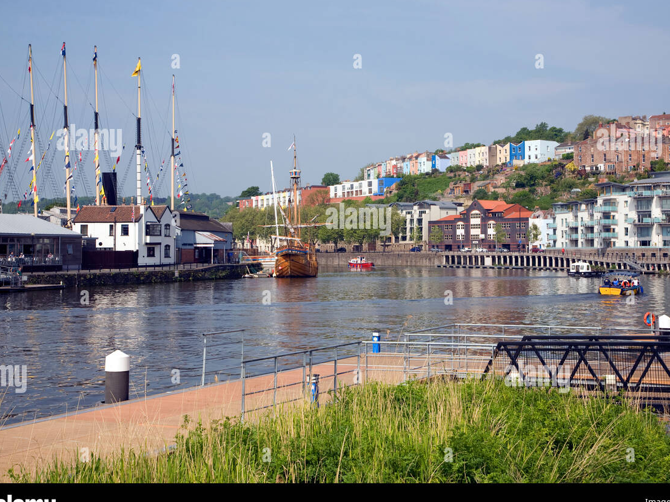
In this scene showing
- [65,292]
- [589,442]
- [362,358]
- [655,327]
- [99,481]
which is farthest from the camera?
[65,292]

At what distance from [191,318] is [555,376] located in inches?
1439

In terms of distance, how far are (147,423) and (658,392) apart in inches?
430

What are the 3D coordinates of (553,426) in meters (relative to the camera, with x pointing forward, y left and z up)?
(11.91, -3.71, -2.97)

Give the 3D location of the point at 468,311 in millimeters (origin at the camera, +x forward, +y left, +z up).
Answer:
(56202, -10641, -4837)

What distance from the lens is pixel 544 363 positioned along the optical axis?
15.8 m

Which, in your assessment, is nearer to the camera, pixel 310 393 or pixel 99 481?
pixel 99 481

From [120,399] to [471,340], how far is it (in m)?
23.6

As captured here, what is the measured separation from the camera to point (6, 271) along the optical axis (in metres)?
74.4

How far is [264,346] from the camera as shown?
35.5 m

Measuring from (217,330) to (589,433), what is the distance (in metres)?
33.0

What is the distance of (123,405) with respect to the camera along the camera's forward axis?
50.0 feet

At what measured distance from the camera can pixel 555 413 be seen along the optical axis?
1256cm

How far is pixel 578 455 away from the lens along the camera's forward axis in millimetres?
10718

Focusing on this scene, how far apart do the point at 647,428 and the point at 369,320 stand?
3675cm

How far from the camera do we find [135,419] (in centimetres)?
1384

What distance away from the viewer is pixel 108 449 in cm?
1090

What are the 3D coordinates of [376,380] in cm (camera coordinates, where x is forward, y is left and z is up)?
(1613, -94, -296)

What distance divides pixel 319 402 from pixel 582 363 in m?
7.05

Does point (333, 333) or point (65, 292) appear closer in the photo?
point (333, 333)

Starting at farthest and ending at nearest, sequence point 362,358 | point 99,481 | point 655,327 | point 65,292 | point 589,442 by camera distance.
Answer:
point 65,292
point 655,327
point 362,358
point 589,442
point 99,481

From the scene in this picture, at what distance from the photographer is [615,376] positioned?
1531 cm
